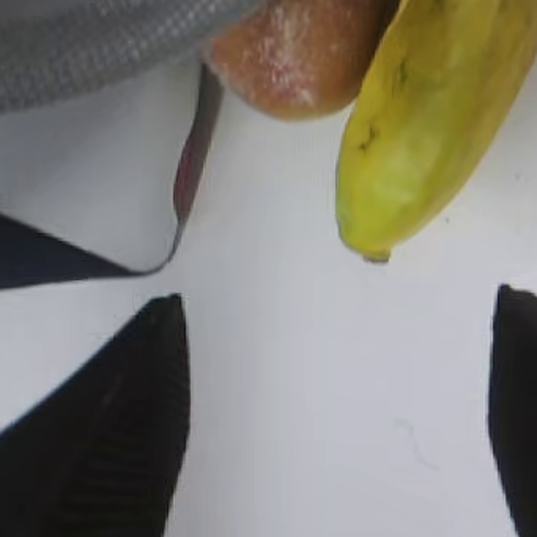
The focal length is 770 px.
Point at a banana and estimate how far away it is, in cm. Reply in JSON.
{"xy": [466, 43], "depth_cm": 18.7}
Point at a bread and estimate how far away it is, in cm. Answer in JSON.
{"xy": [285, 11], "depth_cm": 19.6}
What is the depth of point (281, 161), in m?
0.261
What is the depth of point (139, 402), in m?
0.094
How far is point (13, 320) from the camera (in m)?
0.333
